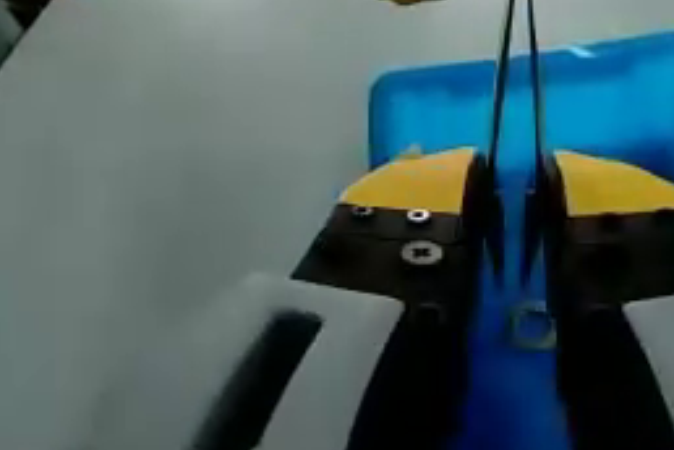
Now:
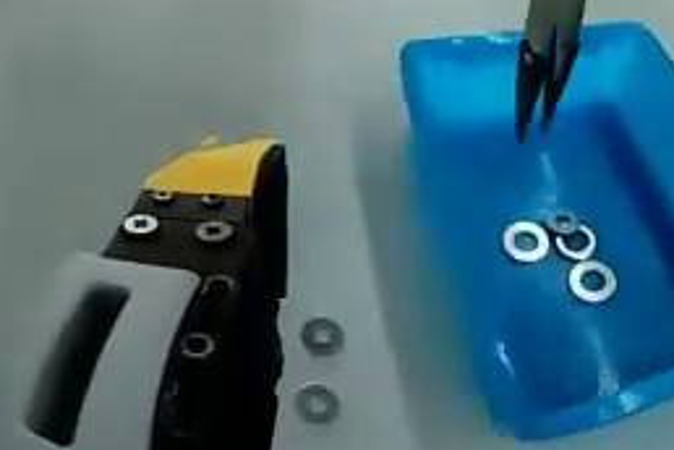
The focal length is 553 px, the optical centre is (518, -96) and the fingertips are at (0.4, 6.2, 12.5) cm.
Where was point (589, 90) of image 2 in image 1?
[638, 109]
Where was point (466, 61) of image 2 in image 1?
[460, 90]
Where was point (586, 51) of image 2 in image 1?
[620, 68]
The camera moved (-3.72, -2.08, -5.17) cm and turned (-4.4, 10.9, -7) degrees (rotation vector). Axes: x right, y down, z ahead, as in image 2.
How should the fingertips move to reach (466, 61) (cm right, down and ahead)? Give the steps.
Match in image 1: (460, 90)
Lens distortion: small
With the camera's turn undone = (460, 90) rotated by (4.4, -10.9, 7) degrees = (332, 36)
Shift in x = 332 - 466 = -134 px
Pixels from centre = 332 - 518 = -186 px
Depth = (focal length * move right - pixels from centre * move ahead) / shift = (553 * (-3.72) - (-186) * (-5.17)) / (-134) = (-2057.16 - 961.62) / (-134) = -3018.78 / (-134) = 22.5 cm
Right of the camera: about -2.2 cm
Down from the camera: about 6.6 cm
Offset = (right, down, depth) - fingertips = (-2.2, 6.6, 22.5) - (0.4, 6.2, 12.5) = (-2.6, 0.4, 10.0) cm
Between the fingers? no
